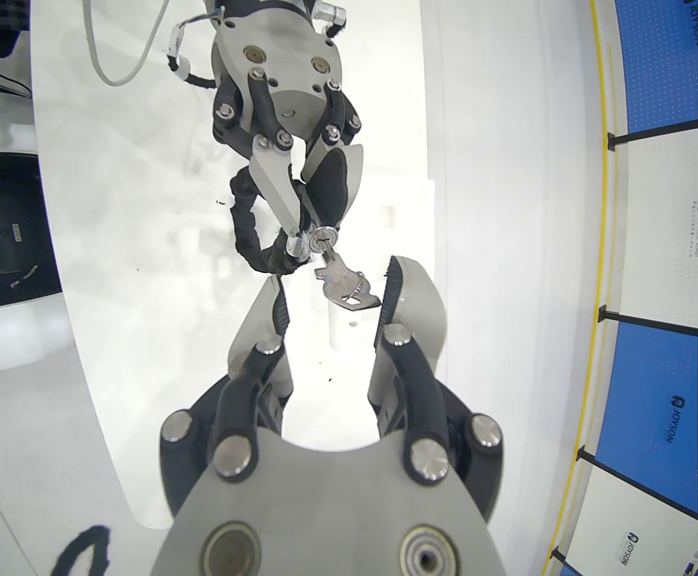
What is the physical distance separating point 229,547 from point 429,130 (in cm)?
145.6

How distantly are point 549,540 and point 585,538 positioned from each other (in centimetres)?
38.3

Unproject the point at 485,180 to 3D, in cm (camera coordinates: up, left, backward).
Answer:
(54.6, -79.6, -139.7)

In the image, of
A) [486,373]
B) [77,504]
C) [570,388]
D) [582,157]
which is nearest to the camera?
[77,504]

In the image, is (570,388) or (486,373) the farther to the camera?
(570,388)

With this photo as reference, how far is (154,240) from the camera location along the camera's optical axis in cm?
35.1

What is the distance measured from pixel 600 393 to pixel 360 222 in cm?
340.8

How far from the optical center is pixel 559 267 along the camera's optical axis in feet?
5.98

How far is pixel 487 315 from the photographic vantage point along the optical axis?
155.5 centimetres

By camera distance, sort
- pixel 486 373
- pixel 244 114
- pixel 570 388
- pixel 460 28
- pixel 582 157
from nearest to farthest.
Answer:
1. pixel 244 114
2. pixel 460 28
3. pixel 486 373
4. pixel 582 157
5. pixel 570 388

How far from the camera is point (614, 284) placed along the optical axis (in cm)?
225.3

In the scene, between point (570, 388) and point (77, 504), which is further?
point (570, 388)

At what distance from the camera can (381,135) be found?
1.518 ft

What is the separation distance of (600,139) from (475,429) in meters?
2.99

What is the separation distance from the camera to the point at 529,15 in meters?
1.39

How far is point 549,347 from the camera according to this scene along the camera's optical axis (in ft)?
6.24

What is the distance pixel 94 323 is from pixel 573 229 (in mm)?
2612

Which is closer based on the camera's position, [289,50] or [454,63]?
[289,50]

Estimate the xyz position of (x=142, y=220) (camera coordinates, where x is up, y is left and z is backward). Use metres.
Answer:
(0.079, 0.270, -0.343)

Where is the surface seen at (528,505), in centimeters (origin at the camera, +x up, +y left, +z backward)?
(-206.3, -170.9, -215.1)

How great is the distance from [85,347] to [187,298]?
0.14 m

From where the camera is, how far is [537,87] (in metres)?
1.49

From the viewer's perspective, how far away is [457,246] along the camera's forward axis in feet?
4.53
